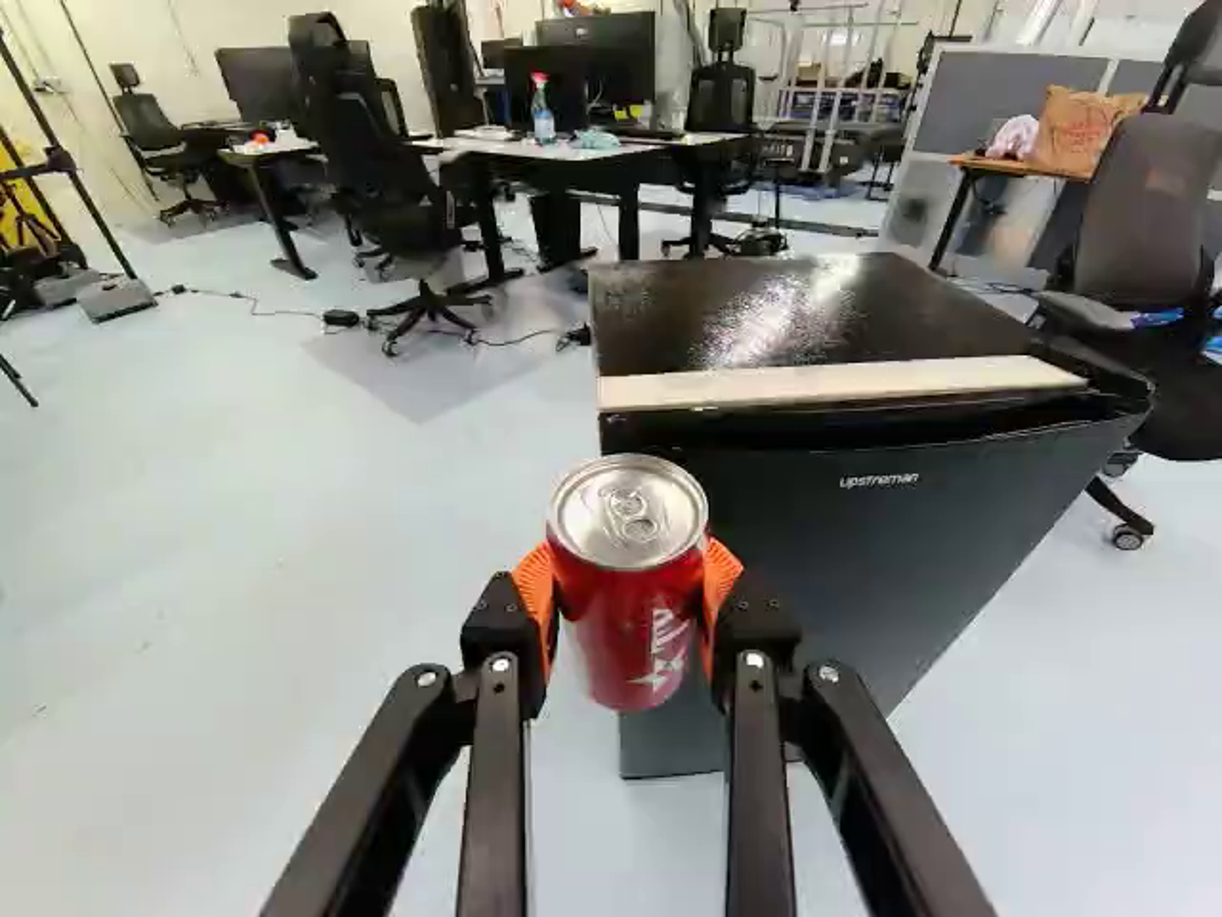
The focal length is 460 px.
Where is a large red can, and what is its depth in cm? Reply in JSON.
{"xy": [631, 514], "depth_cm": 15.8}
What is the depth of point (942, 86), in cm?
247.1
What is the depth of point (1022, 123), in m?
2.245
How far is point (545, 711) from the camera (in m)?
0.955
